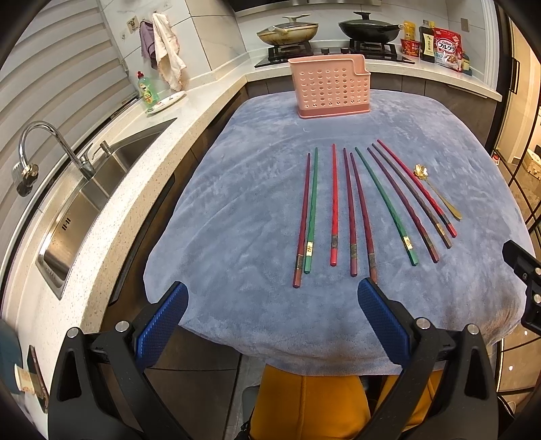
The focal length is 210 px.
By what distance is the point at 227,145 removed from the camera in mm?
450

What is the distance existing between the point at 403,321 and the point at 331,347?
14.9 cm

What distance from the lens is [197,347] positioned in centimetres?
46.1

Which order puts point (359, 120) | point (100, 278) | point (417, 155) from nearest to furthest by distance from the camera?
point (100, 278) < point (417, 155) < point (359, 120)

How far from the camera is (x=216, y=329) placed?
221 mm

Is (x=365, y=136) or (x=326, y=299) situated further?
(x=365, y=136)

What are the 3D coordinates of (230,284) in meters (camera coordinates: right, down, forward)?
(-0.051, 0.081, 0.250)

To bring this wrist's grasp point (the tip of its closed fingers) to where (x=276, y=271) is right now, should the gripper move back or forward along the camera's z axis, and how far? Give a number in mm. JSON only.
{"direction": "forward", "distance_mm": 118}

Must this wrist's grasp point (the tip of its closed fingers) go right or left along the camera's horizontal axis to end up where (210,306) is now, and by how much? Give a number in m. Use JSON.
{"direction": "left", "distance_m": 0.076}

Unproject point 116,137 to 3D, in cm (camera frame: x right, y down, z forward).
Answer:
(-71.3, -37.9, 71.0)

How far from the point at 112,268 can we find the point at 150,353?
0.928 ft

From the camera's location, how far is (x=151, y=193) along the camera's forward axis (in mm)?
350

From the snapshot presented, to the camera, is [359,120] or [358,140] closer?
[358,140]

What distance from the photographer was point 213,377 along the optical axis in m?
0.518

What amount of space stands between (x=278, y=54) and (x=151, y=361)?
47.67 inches

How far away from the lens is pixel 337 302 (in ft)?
0.685

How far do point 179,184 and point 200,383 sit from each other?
563 millimetres

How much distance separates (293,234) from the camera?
0.274 m

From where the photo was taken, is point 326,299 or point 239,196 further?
point 239,196

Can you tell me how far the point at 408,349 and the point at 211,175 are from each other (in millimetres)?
400

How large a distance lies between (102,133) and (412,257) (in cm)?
113.1

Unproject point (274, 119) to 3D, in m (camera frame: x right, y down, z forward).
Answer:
(0.008, -0.256, 0.488)

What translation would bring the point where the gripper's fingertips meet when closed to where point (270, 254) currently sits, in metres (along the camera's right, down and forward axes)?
(0.000, 0.009, 0.134)

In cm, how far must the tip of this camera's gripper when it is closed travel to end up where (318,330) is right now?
11.8

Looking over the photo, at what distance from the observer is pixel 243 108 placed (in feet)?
1.920

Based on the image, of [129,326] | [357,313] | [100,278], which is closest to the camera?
[129,326]

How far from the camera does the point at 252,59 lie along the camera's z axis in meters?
1.009
